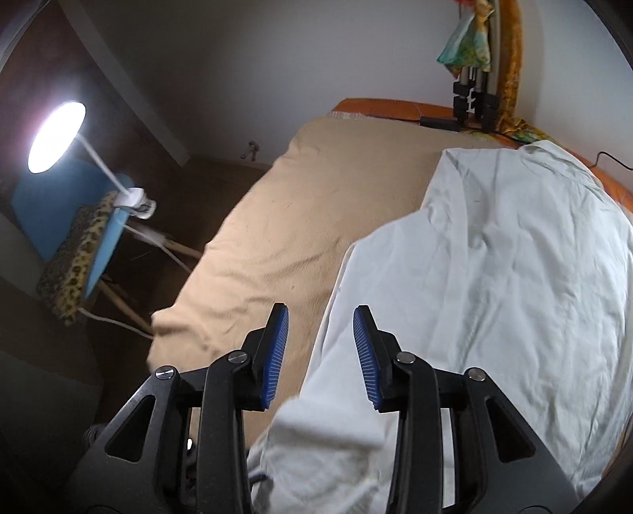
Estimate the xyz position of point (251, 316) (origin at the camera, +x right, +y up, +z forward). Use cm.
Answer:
(-7.6, -7.6, 26.7)

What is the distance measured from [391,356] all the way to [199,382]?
0.222 feet

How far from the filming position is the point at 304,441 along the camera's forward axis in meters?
0.169

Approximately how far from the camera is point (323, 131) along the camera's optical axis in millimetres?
390

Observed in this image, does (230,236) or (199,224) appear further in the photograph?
(199,224)

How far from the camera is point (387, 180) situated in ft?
0.973

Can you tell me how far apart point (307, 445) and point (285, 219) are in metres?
0.266

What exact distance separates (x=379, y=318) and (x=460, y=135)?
302 mm

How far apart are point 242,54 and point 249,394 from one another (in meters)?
0.685

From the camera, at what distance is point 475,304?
0.186 meters

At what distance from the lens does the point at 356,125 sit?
373mm

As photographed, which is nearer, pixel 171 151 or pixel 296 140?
pixel 296 140

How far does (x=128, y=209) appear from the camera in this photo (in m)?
0.430

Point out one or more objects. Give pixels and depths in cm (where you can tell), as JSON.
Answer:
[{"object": "lit lamp", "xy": [55, 137]}, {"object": "shirt", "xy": [495, 277], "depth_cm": 18.9}, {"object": "blue chair", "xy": [59, 210]}, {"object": "leopard cushion", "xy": [74, 257]}]

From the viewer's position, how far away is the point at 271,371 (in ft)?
0.250

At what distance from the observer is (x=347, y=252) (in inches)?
9.91

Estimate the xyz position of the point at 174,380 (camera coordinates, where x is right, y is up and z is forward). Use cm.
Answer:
(-4.7, -4.3, 6.2)
